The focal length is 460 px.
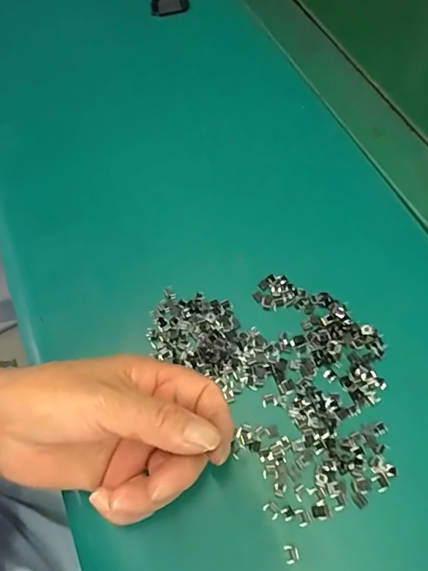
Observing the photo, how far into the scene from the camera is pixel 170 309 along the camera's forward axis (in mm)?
329

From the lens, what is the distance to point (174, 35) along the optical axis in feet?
1.72

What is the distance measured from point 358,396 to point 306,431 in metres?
0.04

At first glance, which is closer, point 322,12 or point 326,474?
point 326,474

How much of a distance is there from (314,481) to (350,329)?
9.8 cm

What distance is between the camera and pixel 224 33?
1.678 ft

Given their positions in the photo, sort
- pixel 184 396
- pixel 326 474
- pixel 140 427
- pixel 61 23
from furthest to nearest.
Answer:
1. pixel 61 23
2. pixel 326 474
3. pixel 184 396
4. pixel 140 427

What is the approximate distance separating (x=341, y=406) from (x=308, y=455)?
1.45 inches

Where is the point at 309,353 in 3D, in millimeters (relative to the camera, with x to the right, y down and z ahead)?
(63, 45, 310)

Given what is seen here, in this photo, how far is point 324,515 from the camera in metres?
0.27

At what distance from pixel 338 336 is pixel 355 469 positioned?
8.1 centimetres

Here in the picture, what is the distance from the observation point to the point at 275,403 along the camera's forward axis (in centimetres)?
29.9

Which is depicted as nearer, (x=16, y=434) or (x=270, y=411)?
(x=16, y=434)

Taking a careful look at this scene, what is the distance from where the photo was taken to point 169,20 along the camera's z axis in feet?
1.61

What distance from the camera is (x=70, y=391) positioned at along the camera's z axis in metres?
0.23

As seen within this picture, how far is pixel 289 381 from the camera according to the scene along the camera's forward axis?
303 millimetres

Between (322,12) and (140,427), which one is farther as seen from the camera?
(322,12)

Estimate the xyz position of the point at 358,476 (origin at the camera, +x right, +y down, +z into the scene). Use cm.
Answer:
(8.4, 11.1, 27.8)

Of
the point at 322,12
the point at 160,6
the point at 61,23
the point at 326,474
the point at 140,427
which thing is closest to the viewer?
the point at 140,427

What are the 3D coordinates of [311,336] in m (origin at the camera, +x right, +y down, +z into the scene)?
(0.065, 0.034, 0.315)

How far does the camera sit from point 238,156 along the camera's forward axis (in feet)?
2.37

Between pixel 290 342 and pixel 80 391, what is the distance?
145 mm

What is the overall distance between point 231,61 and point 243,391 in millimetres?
419
